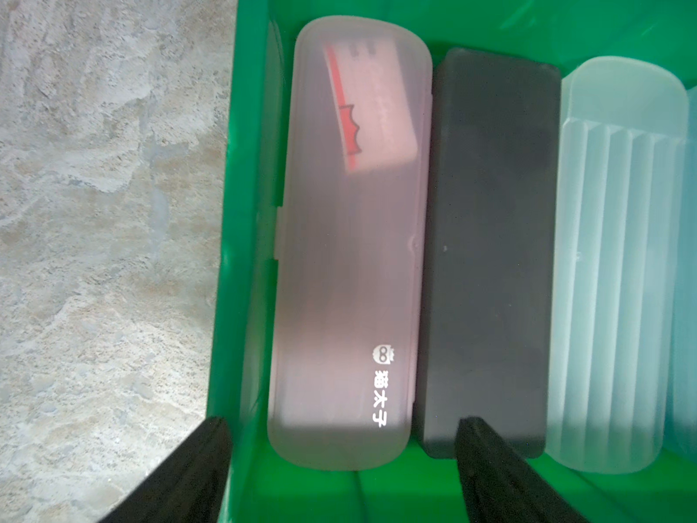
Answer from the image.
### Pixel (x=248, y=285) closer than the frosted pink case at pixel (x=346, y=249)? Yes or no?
yes

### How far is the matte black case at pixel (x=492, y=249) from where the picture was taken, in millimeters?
150 millimeters

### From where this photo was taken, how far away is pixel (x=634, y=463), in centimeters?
16.0 centimeters

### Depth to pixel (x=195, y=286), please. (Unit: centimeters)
15.9 centimeters

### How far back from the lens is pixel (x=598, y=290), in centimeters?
16.2 centimeters

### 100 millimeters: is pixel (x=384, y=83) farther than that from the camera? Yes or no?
yes

